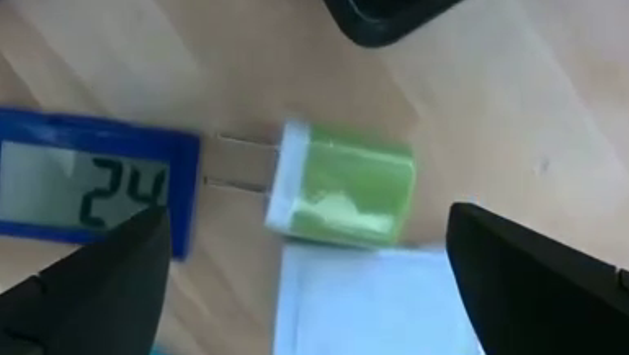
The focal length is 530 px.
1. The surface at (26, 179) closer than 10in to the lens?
yep
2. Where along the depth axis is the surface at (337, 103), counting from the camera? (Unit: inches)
Depth: 6in.
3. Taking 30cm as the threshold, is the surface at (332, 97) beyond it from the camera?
nope
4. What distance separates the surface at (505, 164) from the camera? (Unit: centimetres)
Roughly 17cm.
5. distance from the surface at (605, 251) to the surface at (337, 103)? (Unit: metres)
0.10m or so.
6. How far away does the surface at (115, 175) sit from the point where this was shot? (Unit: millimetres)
About 144mm from the camera.
